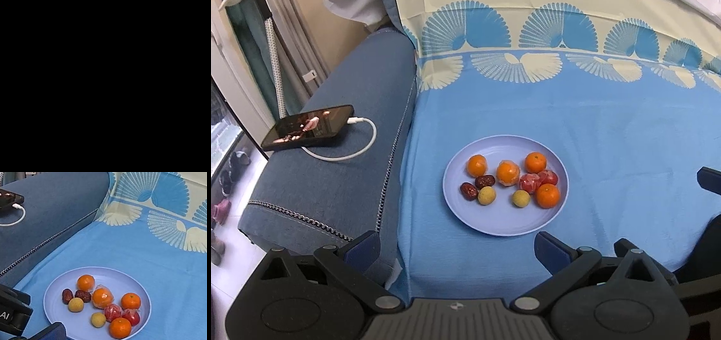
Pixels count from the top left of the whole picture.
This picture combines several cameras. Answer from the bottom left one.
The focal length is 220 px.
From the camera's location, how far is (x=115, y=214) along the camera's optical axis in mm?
784

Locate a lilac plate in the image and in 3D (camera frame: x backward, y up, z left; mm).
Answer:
[80,335], at (-354, -133, 41)

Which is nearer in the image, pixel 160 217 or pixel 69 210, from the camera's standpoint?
pixel 69 210

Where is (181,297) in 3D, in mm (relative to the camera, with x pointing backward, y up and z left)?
(-451, -91, -170)

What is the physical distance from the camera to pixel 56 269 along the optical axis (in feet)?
1.629

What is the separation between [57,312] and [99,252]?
233 millimetres

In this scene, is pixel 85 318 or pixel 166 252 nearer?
pixel 85 318

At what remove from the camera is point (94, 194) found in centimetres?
70.7

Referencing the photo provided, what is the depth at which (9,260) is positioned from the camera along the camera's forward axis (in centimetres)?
42.4

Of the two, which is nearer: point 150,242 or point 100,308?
point 100,308

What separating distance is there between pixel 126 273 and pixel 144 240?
17.9 centimetres

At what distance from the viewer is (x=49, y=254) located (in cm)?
51.5

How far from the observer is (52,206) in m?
0.530

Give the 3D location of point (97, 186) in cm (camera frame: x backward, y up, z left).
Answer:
(-71.4, 23.4, 2.5)

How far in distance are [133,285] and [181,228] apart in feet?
1.197

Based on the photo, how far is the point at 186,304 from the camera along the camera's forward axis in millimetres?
435

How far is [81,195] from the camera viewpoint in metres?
0.638

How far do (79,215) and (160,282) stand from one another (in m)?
0.316
